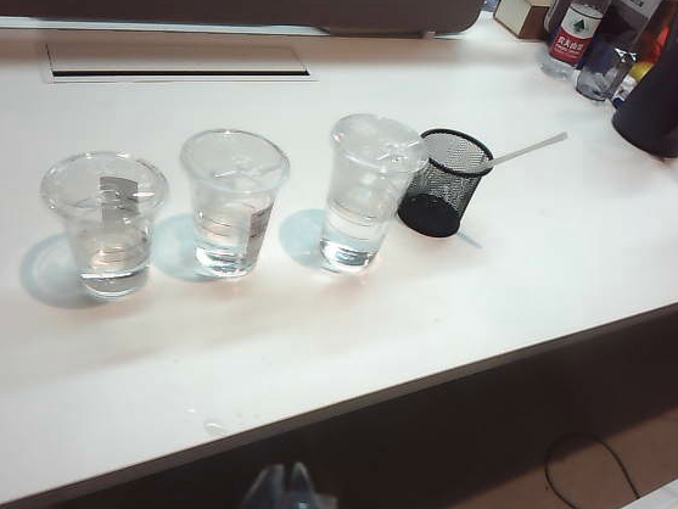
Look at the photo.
[request] Need to know if pixel (66, 353) is further from the camera than pixel (442, 158).
[1] No
[2] Yes
[reply] [1] No
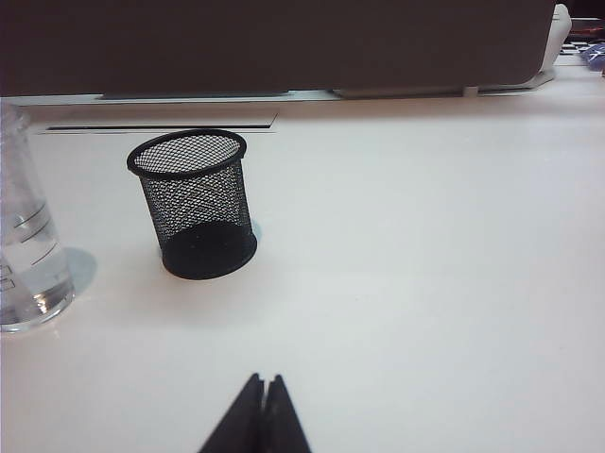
[request] Need to know if pixel (240, 414) is further from the camera than pixel (35, 291).
[1] No
[2] Yes
[reply] [1] No
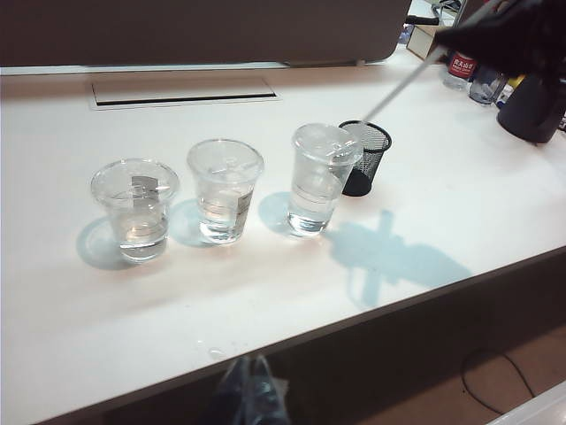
[request] Need to know if pixel (82, 180) is further from the camera than pixel (119, 19).
[1] Yes
[2] No
[reply] [2] No
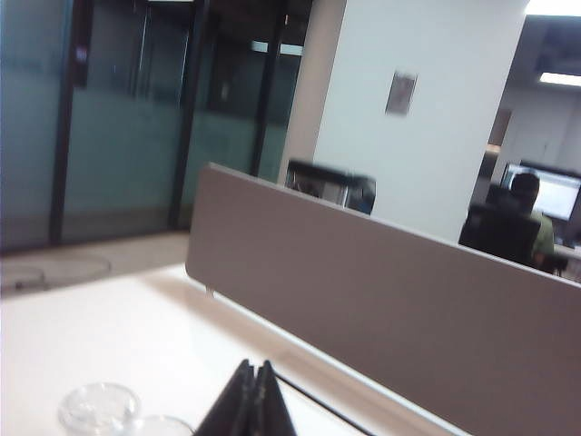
[request] Need to know if pixel (452, 334) is further from the camera than pixel (61, 248).
[1] Yes
[2] No
[reply] [2] No
